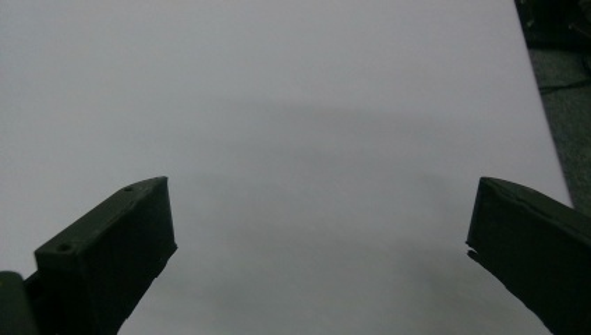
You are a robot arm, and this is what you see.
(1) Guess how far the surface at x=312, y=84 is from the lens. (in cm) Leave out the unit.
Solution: 17.8
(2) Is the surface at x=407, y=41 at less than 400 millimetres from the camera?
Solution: yes
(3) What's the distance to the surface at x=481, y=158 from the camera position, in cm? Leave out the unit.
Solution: 15.2
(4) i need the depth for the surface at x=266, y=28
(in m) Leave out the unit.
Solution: 0.202
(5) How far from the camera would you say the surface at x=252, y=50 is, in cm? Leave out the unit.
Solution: 19.4
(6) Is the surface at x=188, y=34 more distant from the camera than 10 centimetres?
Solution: yes
